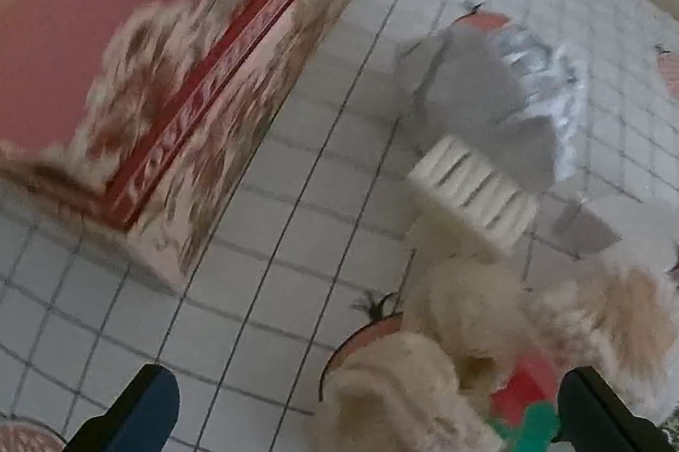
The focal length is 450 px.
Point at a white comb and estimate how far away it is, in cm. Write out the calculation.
Location: (467, 198)
Edges: (413, 168), (514, 244)
Size in the image = √((514 - 413)² + (244 - 168)²) = 126 px
Real size ≈ 4.6 cm
Depth = focal length × real size / size in the image = 450 × 4.6 / 126 = 16.4 cm
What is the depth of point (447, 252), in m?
0.191
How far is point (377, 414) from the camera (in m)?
0.149
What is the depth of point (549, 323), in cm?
14.3
